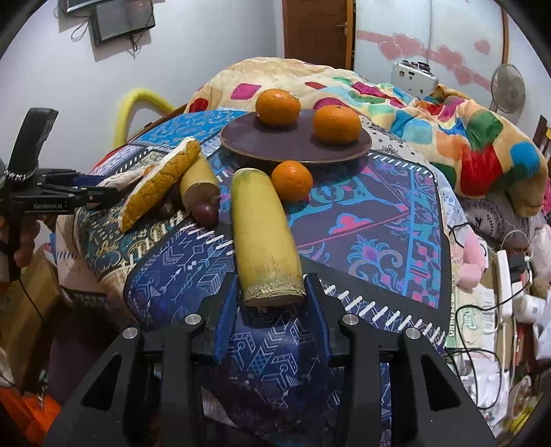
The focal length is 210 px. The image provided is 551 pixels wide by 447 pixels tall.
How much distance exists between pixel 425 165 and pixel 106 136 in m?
1.431

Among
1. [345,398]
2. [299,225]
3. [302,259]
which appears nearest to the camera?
[345,398]

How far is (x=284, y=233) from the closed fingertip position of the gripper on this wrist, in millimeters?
34

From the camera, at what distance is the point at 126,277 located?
0.139m

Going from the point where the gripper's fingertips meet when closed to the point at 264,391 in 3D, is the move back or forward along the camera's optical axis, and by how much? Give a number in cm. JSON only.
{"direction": "back", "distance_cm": 3.2}

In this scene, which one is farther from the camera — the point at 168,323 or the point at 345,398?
the point at 168,323

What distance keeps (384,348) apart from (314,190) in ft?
0.527

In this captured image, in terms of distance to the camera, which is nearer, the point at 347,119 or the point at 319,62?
the point at 347,119

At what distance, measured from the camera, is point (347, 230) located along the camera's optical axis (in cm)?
16.5

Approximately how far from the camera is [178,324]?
70mm

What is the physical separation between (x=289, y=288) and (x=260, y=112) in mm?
262

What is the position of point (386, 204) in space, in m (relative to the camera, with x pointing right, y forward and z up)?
(0.113, 0.182, 0.022)

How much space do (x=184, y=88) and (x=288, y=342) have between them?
173.4 cm

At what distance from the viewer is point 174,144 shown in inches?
11.79

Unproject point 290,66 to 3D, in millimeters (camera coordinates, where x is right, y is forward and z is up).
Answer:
(90, 718, 690)

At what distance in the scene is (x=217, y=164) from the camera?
0.789ft

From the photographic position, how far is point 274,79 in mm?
608

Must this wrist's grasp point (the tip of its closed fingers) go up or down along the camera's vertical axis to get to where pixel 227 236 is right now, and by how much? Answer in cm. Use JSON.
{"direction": "up", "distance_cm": 3.0}

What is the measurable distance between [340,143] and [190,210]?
19.0 cm

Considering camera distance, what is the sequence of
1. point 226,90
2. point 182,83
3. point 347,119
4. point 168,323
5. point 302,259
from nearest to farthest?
point 168,323 → point 302,259 → point 347,119 → point 226,90 → point 182,83

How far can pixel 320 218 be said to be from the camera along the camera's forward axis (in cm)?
17.6

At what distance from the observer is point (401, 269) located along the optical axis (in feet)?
0.450

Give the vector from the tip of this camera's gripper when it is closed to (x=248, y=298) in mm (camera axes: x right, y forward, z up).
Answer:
(-12, -24, 0)

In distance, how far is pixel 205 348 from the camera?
0.064 meters

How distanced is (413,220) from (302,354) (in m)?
0.154

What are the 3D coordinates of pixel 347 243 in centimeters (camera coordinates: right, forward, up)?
(6.1, 15.7, -1.2)
